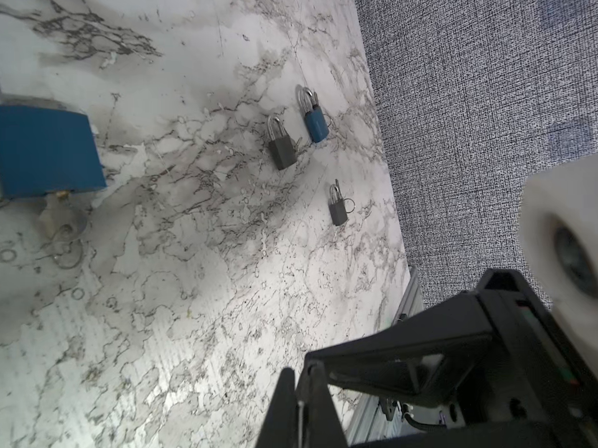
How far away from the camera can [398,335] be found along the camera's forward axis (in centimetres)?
11.9

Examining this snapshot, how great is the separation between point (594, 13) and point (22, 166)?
822mm

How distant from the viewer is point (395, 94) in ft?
2.259

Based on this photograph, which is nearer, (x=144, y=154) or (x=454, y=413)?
(x=454, y=413)

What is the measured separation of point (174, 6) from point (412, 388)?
28.4cm

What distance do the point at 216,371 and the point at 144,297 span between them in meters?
0.072

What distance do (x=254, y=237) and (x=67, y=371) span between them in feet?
0.476

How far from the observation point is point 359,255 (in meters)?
0.441

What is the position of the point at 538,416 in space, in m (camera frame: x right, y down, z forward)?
(0.076, 0.057, 0.089)

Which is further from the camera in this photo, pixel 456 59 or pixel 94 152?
pixel 456 59

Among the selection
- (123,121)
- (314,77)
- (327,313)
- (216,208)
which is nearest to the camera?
(123,121)

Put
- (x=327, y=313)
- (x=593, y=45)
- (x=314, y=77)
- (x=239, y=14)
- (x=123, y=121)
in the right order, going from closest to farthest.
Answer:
(x=123, y=121)
(x=239, y=14)
(x=327, y=313)
(x=314, y=77)
(x=593, y=45)

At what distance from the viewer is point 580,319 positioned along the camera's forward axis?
63 mm

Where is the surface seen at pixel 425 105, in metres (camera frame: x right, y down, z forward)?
(0.298, -0.261, 0.663)

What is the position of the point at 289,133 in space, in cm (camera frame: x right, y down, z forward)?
(-1.0, -9.7, 32.1)

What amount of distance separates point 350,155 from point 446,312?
382mm

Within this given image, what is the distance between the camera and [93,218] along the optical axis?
5.79 inches

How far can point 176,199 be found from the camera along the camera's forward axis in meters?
0.189

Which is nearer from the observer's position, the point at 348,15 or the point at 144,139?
the point at 144,139

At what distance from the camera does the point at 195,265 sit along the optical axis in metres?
0.194

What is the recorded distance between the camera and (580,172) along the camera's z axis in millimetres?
61

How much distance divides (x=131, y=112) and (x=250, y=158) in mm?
104

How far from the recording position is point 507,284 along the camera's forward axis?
131 millimetres
